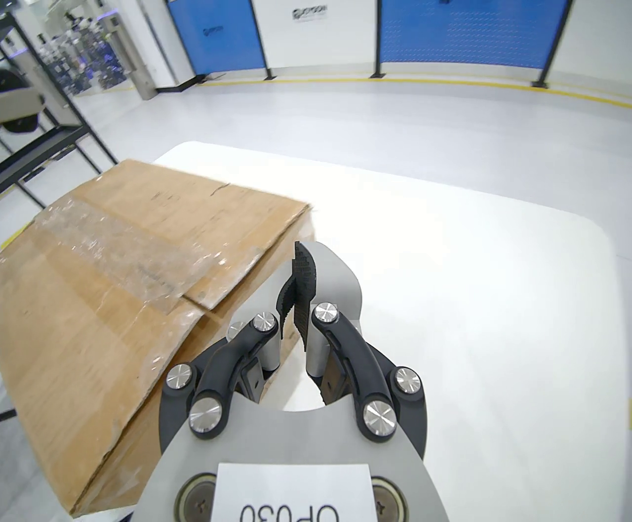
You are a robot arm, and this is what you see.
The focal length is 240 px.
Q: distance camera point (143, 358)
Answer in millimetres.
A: 146
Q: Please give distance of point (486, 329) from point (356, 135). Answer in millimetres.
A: 1788
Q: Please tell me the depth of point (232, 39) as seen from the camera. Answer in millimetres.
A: 2747
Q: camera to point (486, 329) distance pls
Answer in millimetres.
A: 259
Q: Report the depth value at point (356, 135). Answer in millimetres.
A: 1720
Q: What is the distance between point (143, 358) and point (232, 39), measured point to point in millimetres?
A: 3872
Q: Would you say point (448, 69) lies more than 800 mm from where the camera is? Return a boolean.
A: True
